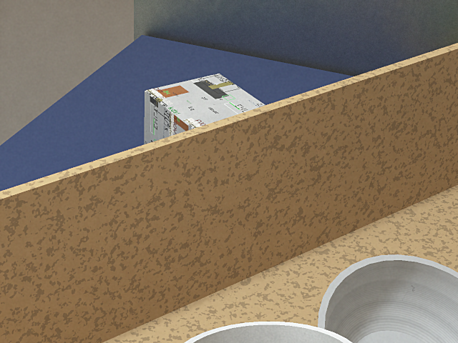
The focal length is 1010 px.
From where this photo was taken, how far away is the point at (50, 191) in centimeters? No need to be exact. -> 51
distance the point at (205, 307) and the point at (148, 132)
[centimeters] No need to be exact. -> 17
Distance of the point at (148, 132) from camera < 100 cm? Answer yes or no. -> Yes.
